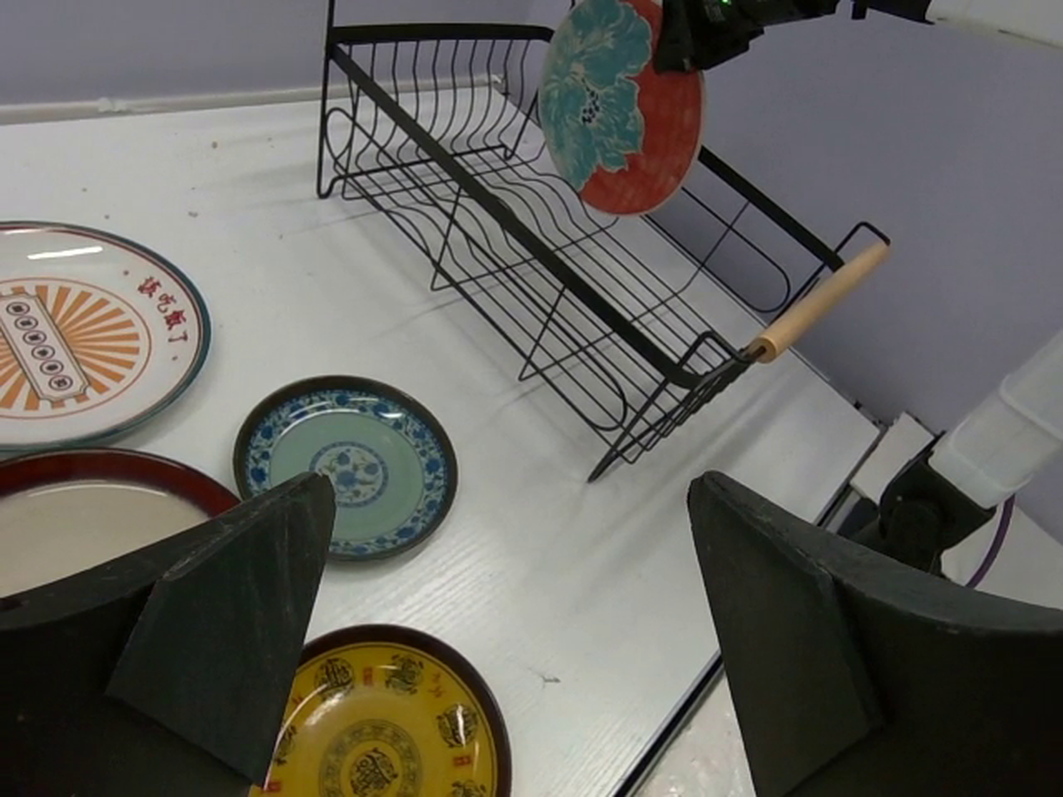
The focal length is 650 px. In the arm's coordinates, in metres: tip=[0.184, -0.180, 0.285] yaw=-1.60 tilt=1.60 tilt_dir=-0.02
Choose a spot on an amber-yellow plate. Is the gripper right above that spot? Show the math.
Amber-yellow plate: at (389, 714)
Going straight down, the gripper lands at: (340, 759)
Gap right in the picture ~ 0.023 m
Gap up in the picture ~ 0.026 m
Picture right, in the arm's axes = (cos(yaw), sin(yaw)) = (cos(-1.60), sin(-1.60)) = (-0.029, -1.000)
Picture up, in the arm's axes = (-sin(yaw), cos(yaw)) = (1.000, -0.029)
Move = gap right * picture right + gap up * picture up = 0.023 * (-0.029, -1.000) + 0.026 * (1.000, -0.029) = (0.025, -0.024) m
Target = tip + move = (0.184, -0.180) + (0.025, -0.024) = (0.209, -0.204) m
Distance to move = sqrt(0.025**2 + (-0.024)**2) = 0.035 m
Lined up (within 0.02 m)? 0.035 >= 0.02, so no
